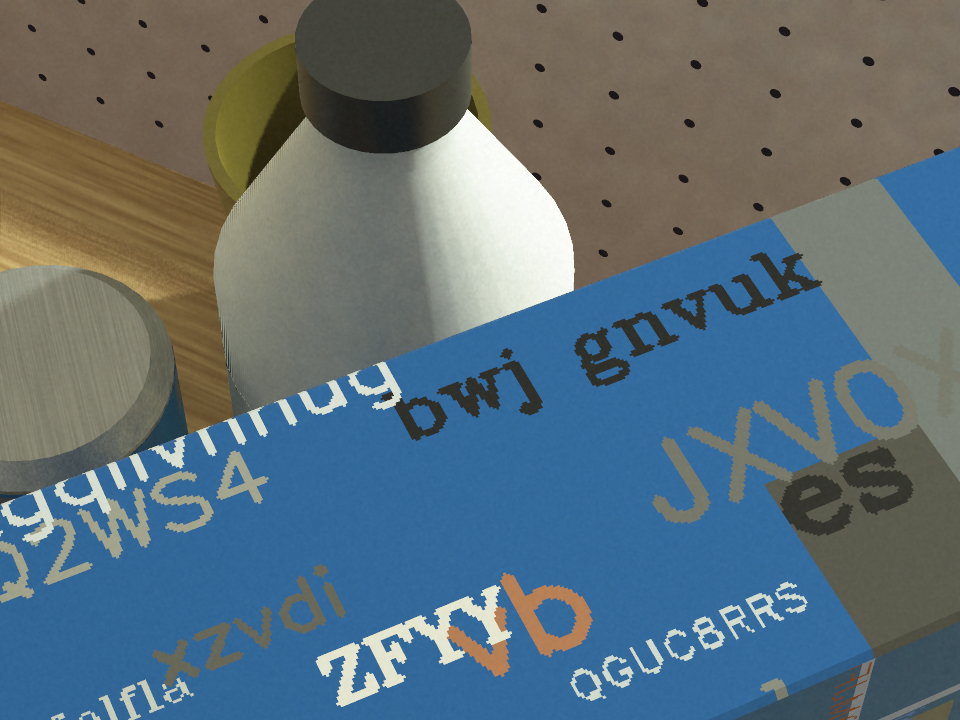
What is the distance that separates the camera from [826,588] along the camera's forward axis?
246 mm

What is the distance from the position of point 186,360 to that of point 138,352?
0.167m

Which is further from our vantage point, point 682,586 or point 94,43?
point 94,43

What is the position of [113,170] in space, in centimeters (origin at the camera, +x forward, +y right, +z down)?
(63.3, -10.2, -5.3)

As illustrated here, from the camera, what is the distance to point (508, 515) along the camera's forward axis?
251 mm

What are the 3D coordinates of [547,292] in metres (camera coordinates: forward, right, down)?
(0.424, 0.013, -0.013)

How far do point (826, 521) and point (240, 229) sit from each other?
198mm

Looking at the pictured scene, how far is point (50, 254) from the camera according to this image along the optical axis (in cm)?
61.5

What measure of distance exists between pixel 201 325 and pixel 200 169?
311 mm

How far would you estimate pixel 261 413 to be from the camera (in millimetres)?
260

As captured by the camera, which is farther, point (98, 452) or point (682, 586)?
point (98, 452)

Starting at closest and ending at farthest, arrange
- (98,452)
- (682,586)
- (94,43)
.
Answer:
(682,586) → (98,452) → (94,43)

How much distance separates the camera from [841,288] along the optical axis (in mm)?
271

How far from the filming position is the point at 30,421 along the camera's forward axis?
418 mm

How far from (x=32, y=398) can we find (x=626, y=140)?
0.378m

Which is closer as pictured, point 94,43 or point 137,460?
point 137,460

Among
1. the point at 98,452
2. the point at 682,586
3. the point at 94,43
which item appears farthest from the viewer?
the point at 94,43

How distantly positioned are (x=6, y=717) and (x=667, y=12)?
0.509 metres

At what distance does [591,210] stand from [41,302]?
0.391 meters

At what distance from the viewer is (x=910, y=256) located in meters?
0.273

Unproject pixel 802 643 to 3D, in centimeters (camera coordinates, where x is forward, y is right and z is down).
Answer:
(24.2, 3.4, 3.0)

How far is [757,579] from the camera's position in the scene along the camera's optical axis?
24.6 cm

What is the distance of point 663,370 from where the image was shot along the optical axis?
26.3 centimetres
